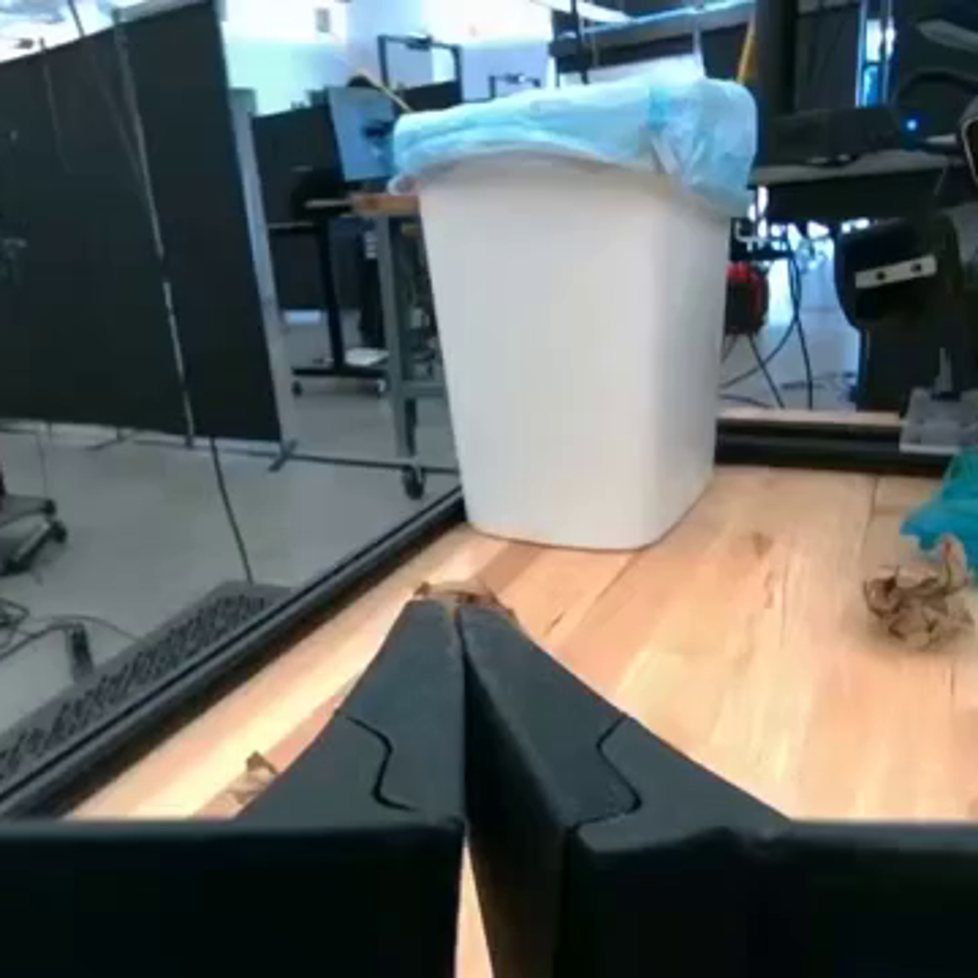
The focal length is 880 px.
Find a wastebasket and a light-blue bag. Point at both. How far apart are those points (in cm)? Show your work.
Wastebasket: at (580, 180), depth ≈ 51.2 cm
Light-blue bag: at (658, 123), depth ≈ 49.4 cm
Difference across the image ≈ 4.8 cm
Depth difference = 51.2 - 49.4 = 1.8 cm
Total distance = √(difference across the image² + depth difference²) = √(4.8² + 1.8²) = 5.1 cm
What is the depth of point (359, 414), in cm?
420.2
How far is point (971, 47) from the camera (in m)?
0.96
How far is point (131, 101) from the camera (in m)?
3.33
